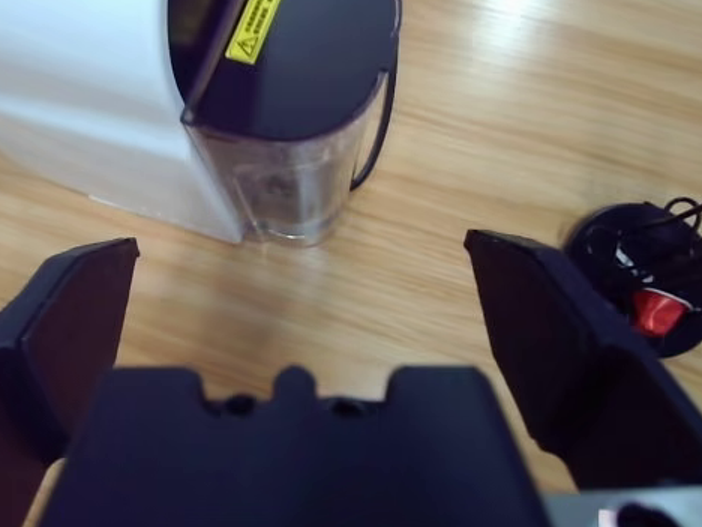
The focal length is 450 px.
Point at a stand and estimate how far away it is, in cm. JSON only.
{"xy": [654, 280], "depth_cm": 29.4}
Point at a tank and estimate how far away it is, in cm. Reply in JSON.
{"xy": [296, 105], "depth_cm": 17.2}
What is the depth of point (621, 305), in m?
0.302
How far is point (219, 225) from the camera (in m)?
0.296
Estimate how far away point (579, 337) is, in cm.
7.6
